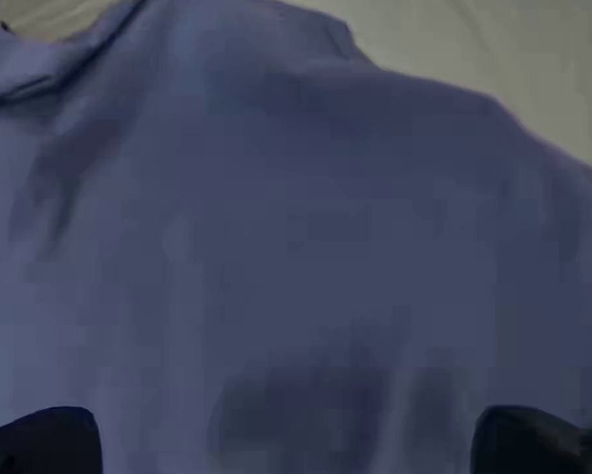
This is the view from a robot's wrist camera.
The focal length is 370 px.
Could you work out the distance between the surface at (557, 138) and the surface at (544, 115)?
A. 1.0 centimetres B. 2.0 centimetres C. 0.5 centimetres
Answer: B
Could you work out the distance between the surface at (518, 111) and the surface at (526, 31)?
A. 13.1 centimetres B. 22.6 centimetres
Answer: A
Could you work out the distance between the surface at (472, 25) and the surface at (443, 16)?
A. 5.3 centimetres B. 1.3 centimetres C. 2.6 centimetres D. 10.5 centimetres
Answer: C
